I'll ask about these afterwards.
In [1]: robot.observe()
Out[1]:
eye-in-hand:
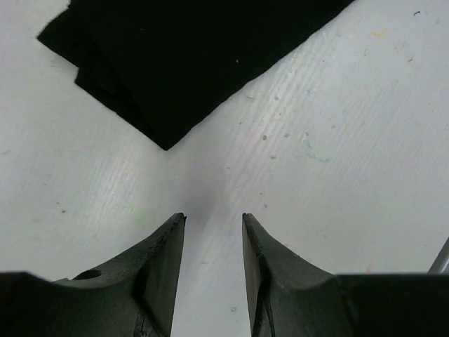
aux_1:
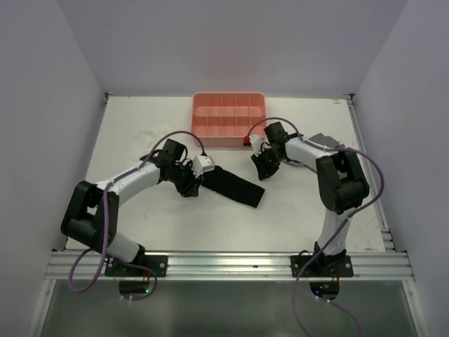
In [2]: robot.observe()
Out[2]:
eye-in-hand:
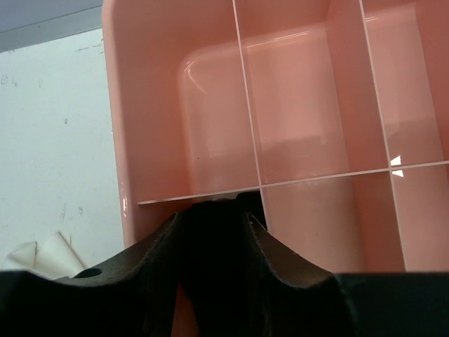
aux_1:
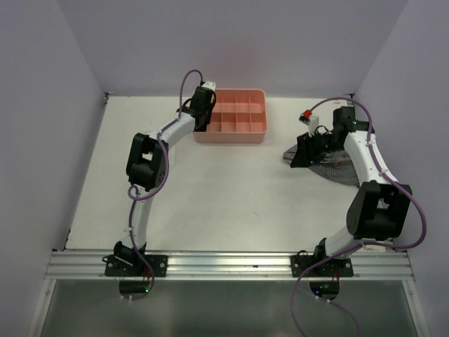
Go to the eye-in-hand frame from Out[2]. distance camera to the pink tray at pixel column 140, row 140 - 5.7 inches
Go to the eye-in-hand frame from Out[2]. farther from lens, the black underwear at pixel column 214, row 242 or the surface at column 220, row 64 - The surface at column 220, row 64
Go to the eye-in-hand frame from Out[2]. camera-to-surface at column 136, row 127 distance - 5.6 inches
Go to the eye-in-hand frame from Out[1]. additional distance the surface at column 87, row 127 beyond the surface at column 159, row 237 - 2.7 inches
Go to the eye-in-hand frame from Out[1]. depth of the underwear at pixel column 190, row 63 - 6.5 inches
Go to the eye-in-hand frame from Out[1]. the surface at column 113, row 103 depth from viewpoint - 6.7 inches
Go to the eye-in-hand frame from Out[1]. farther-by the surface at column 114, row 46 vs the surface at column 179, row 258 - 1.0 inches
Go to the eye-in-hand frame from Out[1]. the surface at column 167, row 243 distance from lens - 4.0 inches
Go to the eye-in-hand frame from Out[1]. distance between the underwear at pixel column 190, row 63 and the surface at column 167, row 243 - 4.4 inches
